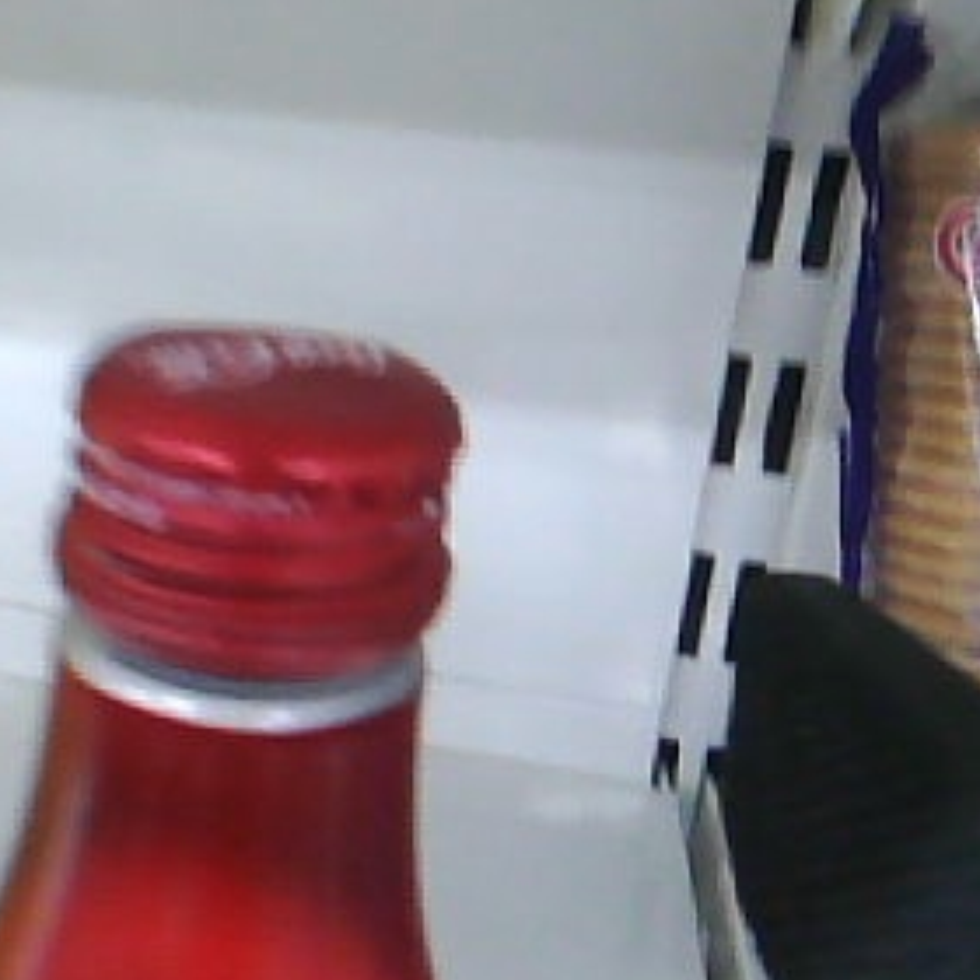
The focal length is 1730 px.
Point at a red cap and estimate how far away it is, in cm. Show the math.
Pixel: (253, 519)
Opposite edges: (80, 485), (442, 522)
Size in pixels = sqrt((442 - 80)^2 + (522 - 485)^2) = 364 px
Real size ≈ 2.4 cm
Depth = focal length * real size / size in pixels = 1730 * 2.4 / 364 = 11.4 cm
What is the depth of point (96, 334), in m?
0.412
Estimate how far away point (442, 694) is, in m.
0.424
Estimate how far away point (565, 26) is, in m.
0.372
